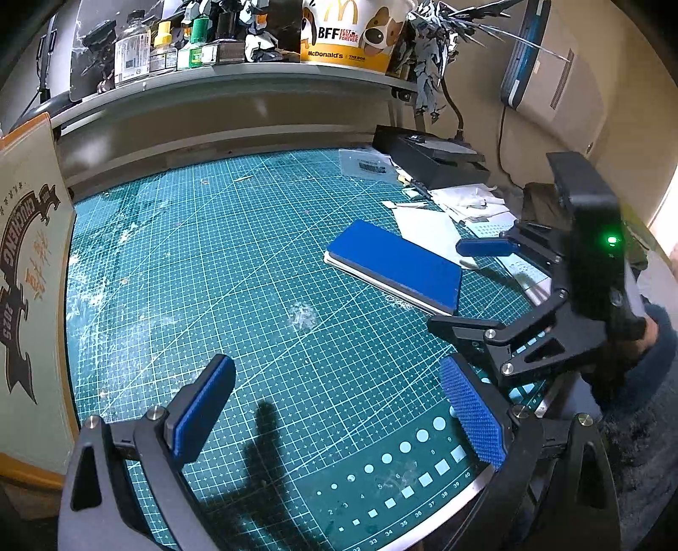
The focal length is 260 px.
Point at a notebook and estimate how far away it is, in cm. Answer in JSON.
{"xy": [398, 263], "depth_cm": 21.5}
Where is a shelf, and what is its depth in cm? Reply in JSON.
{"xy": [237, 69], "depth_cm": 22.1}
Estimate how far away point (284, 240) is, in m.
0.223
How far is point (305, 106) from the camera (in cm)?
37.6
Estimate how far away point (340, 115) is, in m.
0.416
